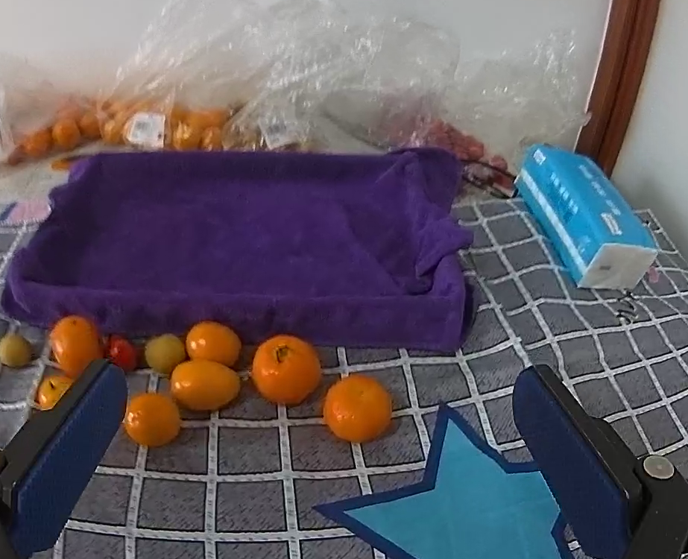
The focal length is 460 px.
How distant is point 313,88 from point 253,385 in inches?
12.35

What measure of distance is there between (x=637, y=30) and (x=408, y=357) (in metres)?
0.577

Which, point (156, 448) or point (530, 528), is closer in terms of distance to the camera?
point (530, 528)

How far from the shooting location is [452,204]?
1.493ft

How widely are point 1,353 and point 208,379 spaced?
0.158 m

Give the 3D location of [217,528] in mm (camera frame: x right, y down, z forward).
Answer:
(-63, 130, 207)

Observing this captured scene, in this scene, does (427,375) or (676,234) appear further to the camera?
(676,234)

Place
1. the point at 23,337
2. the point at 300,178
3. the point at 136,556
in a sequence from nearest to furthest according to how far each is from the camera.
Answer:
the point at 136,556, the point at 23,337, the point at 300,178

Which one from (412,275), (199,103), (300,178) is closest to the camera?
(412,275)

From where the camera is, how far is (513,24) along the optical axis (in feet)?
1.731

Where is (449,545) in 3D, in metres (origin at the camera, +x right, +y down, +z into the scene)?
(0.058, 0.144, 0.214)

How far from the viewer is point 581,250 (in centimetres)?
36.6

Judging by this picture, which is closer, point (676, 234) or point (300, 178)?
point (300, 178)

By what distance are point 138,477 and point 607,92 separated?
724 millimetres

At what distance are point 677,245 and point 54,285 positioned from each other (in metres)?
0.693

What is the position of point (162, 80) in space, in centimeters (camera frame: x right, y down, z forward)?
(-21.1, -22.9, 46.8)

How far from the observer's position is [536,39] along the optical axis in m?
0.488

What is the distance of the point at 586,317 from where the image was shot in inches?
13.62

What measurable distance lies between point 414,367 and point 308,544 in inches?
5.53

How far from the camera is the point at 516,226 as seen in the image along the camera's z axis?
0.421 metres

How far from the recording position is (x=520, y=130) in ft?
1.762

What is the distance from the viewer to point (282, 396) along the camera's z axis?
266 millimetres

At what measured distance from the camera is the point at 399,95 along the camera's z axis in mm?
434
